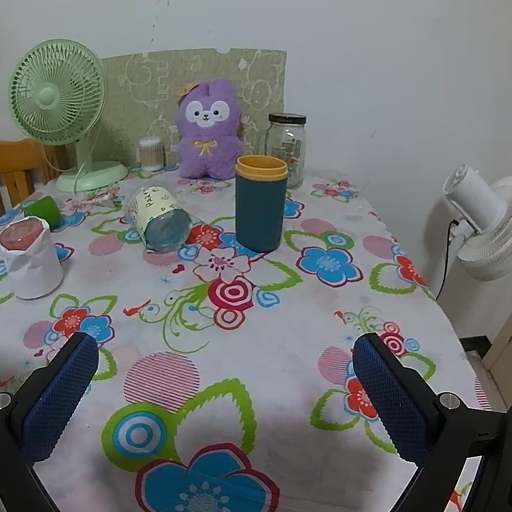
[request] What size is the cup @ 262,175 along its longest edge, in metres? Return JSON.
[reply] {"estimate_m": 0.122}
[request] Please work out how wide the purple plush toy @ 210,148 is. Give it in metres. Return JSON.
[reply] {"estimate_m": 0.124}
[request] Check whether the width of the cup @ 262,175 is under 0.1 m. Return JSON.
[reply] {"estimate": true}
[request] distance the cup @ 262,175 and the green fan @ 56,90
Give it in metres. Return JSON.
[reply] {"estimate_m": 0.422}
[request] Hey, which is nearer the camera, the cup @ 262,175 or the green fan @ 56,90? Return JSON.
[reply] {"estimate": "cup"}
